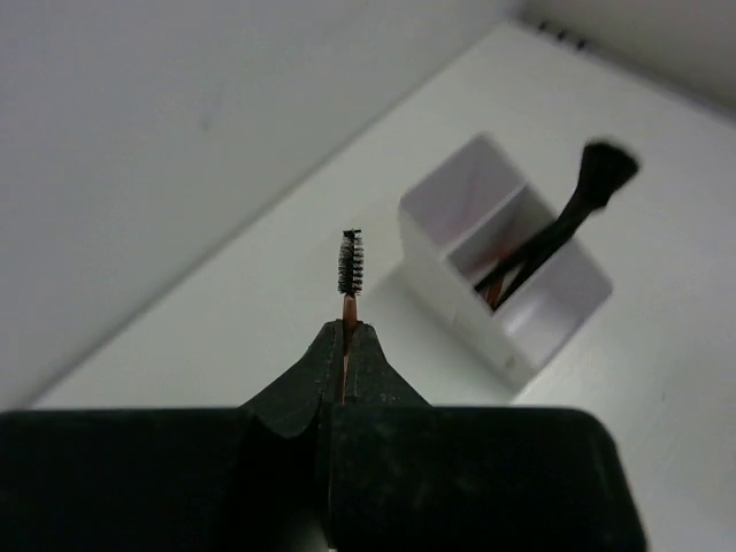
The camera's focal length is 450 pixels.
Report the depth value at the spot at pixel (538,390).

Around 37.3cm.

What distance separates the spot at pixel (288,388) from the spot at pixel (251,191)?

Around 41.2cm.

For the spot at pixel (695,153) and the spot at pixel (607,174), whose distance to the camera is larger?

The spot at pixel (695,153).

what is the distance from camera to the spot at pixel (7,390) minus the distance to the spot at pixel (288,388)

Around 31.6cm.

The spot at pixel (468,484) or the spot at pixel (251,191): which one is farther away from the camera?

The spot at pixel (251,191).

How long would a straight line from the spot at pixel (7,390) to the spot at pixel (607,174) be?

Around 52.9cm.

